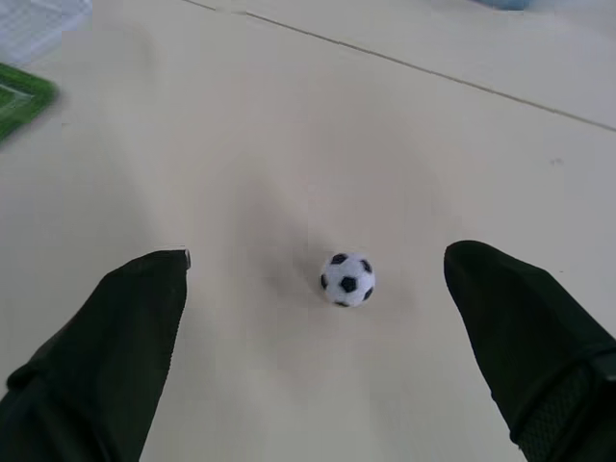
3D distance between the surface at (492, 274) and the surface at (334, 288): 8.0 cm.
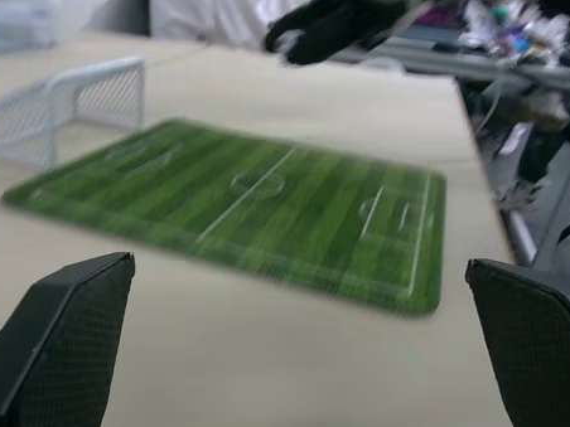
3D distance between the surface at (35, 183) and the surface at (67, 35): 49.6 cm.
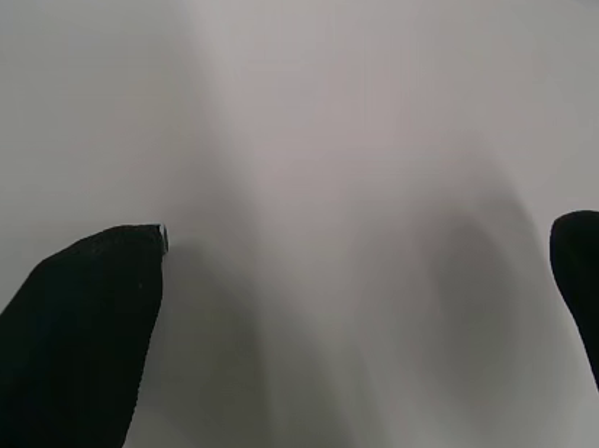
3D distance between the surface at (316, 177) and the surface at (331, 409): 4.4 cm.
